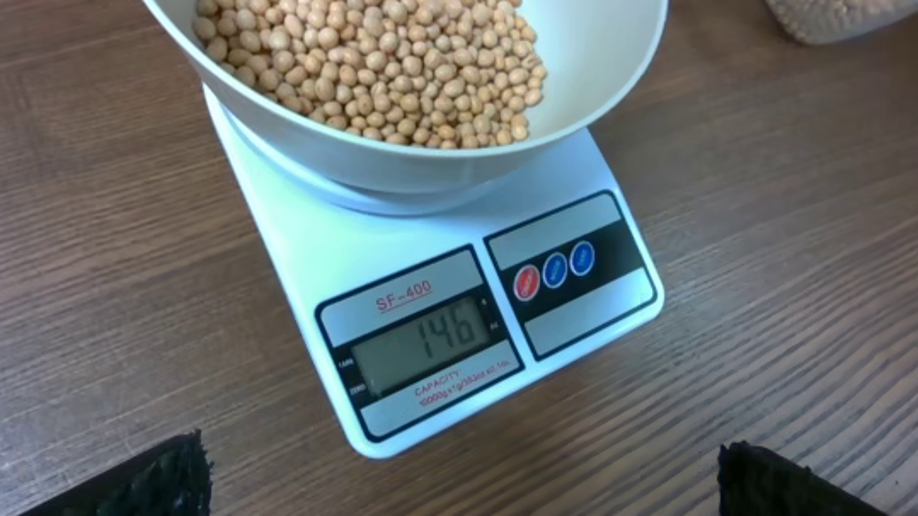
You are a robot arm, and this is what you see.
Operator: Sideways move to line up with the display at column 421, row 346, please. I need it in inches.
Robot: Left 0.8 inches.
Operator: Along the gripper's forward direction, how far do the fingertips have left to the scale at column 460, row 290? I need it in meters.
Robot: 0.126 meters.
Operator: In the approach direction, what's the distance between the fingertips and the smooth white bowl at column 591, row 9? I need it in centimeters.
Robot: 16.7 centimeters.
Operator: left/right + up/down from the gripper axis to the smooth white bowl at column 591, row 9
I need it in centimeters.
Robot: Right 4.4 centimeters, up 7.0 centimeters.
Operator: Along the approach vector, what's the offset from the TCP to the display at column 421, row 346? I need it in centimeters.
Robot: 11.0 centimeters.
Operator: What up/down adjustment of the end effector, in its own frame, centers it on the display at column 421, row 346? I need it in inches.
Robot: Down 1.9 inches.
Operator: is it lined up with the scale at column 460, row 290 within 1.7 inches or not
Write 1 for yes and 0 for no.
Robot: 1
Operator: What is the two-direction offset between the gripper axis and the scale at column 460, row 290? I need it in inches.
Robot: Left 0.3 inches, down 1.3 inches.
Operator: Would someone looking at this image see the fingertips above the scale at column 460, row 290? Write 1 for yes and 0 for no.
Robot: 0.
